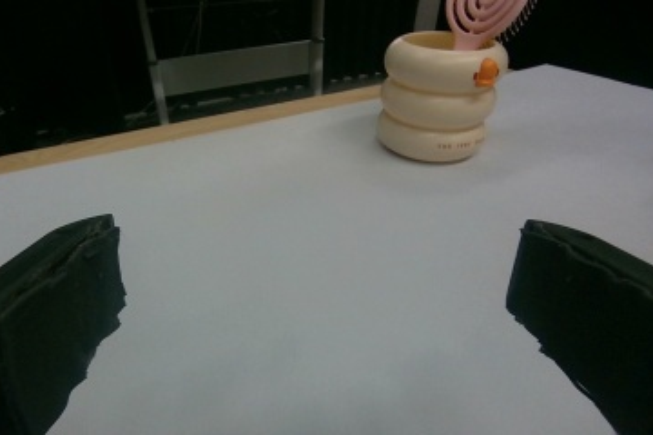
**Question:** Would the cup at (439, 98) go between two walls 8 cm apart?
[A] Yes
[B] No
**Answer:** [B] No

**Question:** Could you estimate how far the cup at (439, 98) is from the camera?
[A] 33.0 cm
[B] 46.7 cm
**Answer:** [A] 33.0 cm

